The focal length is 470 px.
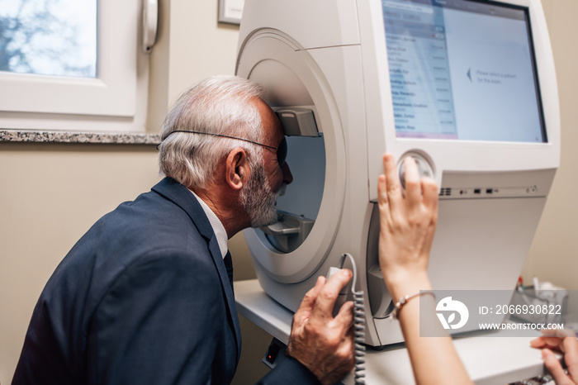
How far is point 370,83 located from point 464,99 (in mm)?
193

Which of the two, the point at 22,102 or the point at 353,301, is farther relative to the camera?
the point at 22,102

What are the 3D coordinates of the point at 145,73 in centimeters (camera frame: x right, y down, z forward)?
(-45, -38, 148)

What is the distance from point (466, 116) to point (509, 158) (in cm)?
10

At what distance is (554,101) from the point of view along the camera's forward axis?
0.89 metres

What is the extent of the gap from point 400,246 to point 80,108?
1.07m

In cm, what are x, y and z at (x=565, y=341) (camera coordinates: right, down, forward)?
(52, 28, 87)

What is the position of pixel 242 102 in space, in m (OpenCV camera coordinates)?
(-0.10, -0.19, 0.98)

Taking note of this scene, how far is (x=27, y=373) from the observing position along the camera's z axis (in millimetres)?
860

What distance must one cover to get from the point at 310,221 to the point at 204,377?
42 centimetres

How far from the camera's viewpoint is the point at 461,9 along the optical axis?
839 millimetres

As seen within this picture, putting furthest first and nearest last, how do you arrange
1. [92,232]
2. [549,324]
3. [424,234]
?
[549,324], [92,232], [424,234]

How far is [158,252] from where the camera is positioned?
2.39 feet

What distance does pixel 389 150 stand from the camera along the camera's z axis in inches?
28.7

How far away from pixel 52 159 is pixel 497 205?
106cm

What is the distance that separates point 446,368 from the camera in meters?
0.70

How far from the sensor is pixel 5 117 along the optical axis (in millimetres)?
1293

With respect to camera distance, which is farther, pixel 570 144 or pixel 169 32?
pixel 570 144

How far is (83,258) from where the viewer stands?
2.68ft

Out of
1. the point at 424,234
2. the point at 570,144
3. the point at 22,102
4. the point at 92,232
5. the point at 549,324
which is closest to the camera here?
the point at 424,234

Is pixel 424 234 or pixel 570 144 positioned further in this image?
pixel 570 144

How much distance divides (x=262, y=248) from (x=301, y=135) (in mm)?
289

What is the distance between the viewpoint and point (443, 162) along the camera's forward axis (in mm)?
757
